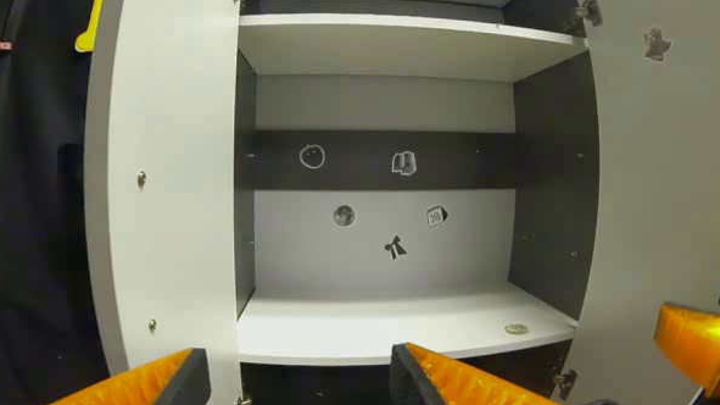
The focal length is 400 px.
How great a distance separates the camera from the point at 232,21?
1.198 feet

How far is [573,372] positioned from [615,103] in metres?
0.409

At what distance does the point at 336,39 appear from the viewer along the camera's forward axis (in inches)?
18.55

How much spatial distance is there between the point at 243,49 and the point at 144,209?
38.7 centimetres

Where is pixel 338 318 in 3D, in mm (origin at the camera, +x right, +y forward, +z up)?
(-27, 549, -194)

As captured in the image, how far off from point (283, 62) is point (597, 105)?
0.477m

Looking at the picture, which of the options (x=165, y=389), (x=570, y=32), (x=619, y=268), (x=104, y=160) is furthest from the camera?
(x=570, y=32)

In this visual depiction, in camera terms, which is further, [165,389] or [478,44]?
[478,44]

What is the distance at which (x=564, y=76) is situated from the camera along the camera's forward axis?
0.519m

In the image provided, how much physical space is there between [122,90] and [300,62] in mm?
456

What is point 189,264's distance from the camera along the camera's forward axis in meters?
0.272

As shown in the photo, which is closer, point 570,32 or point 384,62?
point 570,32

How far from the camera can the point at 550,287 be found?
1.892ft

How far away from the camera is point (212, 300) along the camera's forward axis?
332 millimetres

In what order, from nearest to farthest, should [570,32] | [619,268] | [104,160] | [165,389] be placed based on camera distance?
1. [165,389]
2. [104,160]
3. [619,268]
4. [570,32]

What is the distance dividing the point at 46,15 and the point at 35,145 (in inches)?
16.32

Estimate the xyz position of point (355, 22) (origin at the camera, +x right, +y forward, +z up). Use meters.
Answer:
(0.001, 0.417, 0.240)

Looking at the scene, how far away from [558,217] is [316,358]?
427 millimetres

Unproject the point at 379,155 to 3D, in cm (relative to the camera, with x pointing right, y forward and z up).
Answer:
(3.6, 69.8, 9.5)

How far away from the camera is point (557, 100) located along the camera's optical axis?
1.807ft

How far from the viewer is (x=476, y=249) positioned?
2.423 ft

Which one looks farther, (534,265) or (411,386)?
(534,265)

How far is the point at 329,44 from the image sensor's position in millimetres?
490
